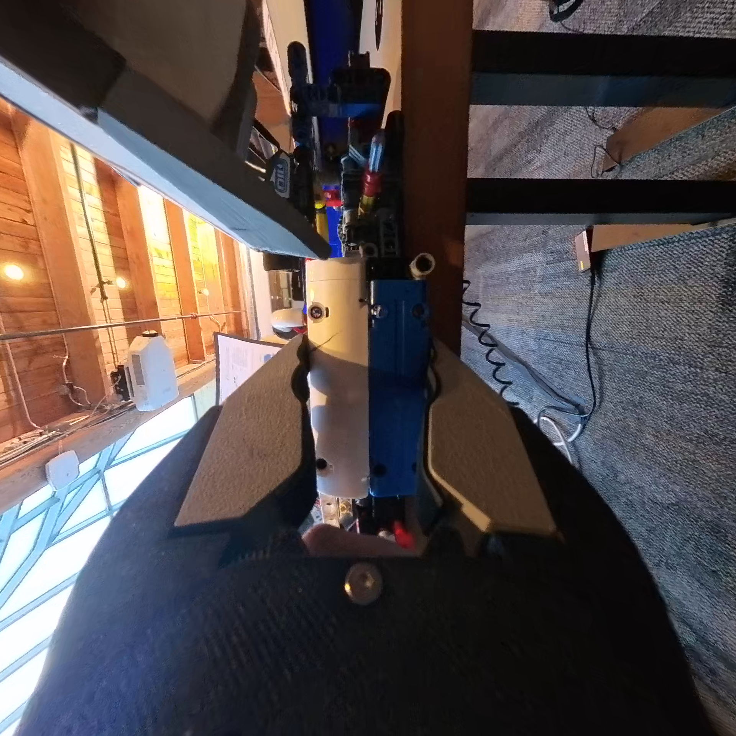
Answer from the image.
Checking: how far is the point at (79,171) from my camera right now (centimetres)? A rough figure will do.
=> 342cm
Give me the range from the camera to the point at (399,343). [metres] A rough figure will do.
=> 0.12m
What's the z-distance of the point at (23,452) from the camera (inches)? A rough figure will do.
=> 90in
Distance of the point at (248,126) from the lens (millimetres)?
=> 128mm
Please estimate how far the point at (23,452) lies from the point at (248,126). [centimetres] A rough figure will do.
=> 338cm
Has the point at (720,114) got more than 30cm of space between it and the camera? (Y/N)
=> Y
